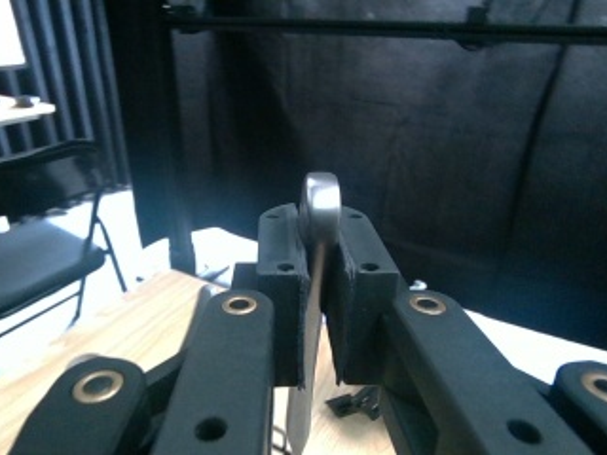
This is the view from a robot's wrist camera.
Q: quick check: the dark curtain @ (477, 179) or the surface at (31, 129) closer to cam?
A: The dark curtain @ (477, 179).
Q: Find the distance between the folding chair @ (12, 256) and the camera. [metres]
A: Roughly 1.084 m.
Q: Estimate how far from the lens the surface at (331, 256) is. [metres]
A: Roughly 0.091 m.
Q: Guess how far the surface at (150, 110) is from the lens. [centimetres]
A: Roughly 142.5 cm.
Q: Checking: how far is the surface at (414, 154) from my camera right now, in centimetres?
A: Roughly 127.9 cm.
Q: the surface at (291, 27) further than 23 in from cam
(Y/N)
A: Y.
